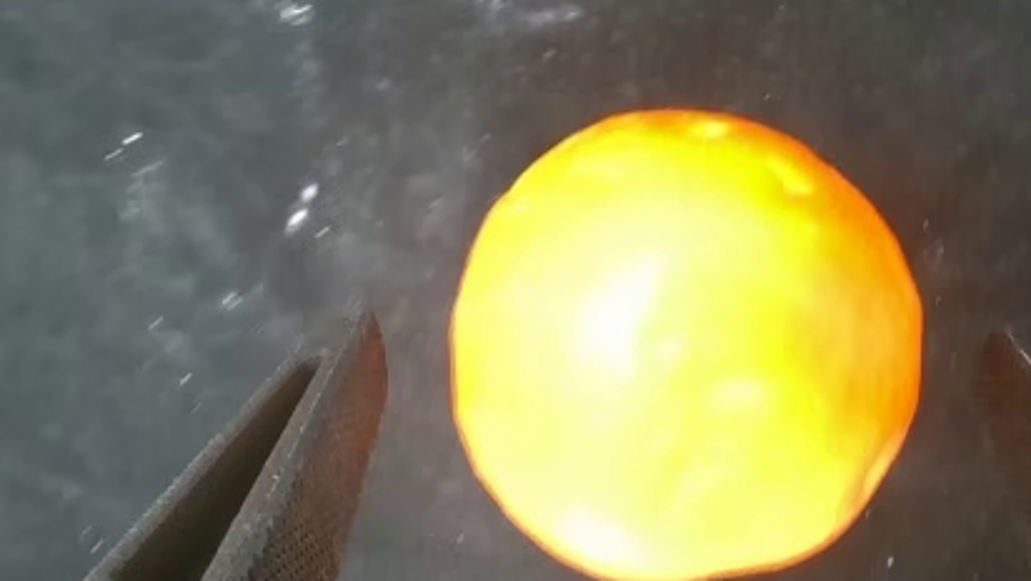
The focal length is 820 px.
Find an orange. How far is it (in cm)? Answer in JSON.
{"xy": [686, 319], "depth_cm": 9.7}
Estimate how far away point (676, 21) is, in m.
0.137
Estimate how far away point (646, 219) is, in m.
0.100
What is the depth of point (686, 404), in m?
0.099
